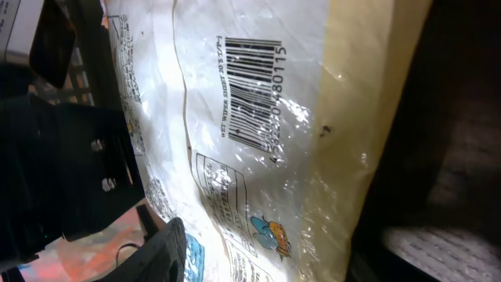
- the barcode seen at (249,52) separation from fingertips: 6 cm.
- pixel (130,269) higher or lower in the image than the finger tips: Lower.
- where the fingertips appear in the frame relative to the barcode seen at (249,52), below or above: Below.
